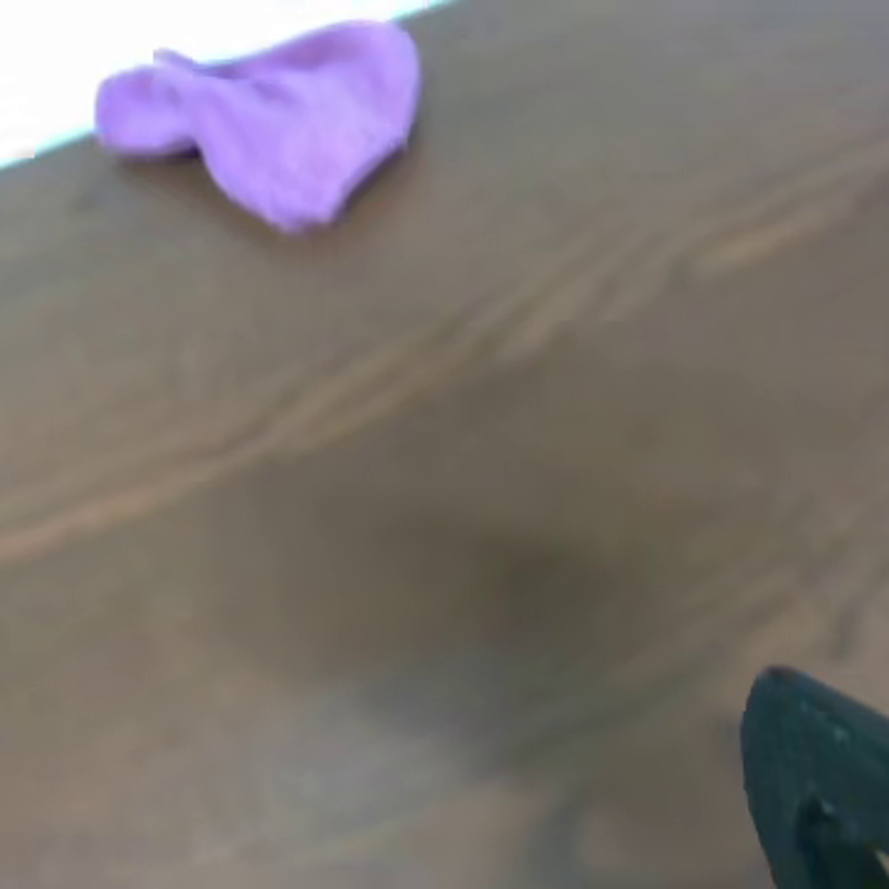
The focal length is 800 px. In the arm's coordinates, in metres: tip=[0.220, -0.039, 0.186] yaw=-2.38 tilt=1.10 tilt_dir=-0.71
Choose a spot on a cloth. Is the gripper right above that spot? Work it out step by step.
Cloth: at (292, 114)
Going straight down, the gripper lands: below the picture
Offset right in the picture ≈ -0.061 m
Offset up in the picture ≈ 0.406 m
Picture right, in the arm's axes = (cos(yaw), sin(yaw)) = (cos(-2.38), sin(-2.38)) = (-0.724, -0.690)
Picture up, in the arm's axes = (-sin(yaw), cos(yaw)) = (0.690, -0.724)
Move = offset right × picture right + offset up × picture up = -0.061 × (-0.724, -0.690) + 0.406 × (0.690, -0.724) = (0.324, -0.252) m
Target = tip + move = (0.220, -0.039) + (0.324, -0.252) = (0.544, -0.291) m
Distance to move = √(0.324² + (-0.252)²) = 0.410 m
Lined up (within 0.02 m)? 0.410 ≥ 0.02, so no
